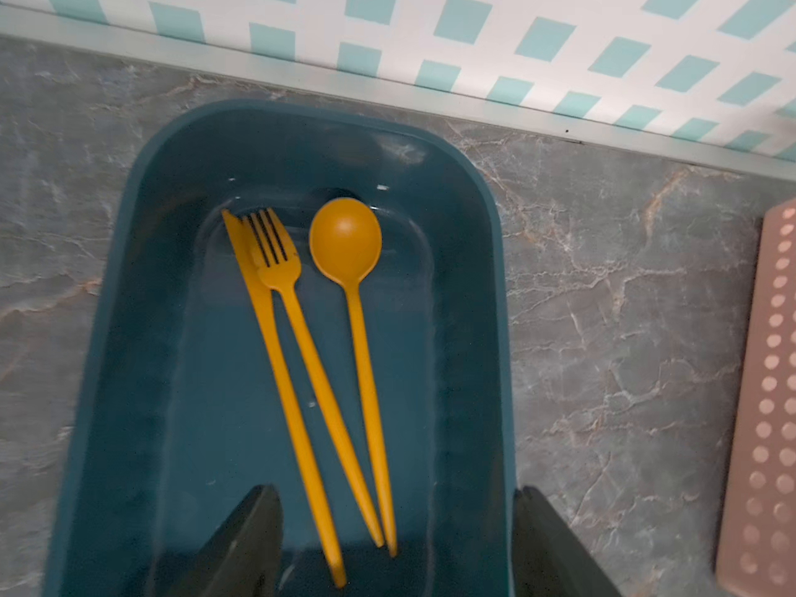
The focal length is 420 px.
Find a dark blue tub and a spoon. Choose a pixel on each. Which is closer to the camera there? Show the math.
Dark blue tub: at (179, 428), depth ~ 20.1 cm
Spoon: at (344, 229), depth ~ 22.8 cm
Depths: 20.1 < 22.8
Closer to the camera: dark blue tub
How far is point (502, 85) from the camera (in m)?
0.32
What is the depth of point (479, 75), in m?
0.32
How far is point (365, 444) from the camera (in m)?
0.22
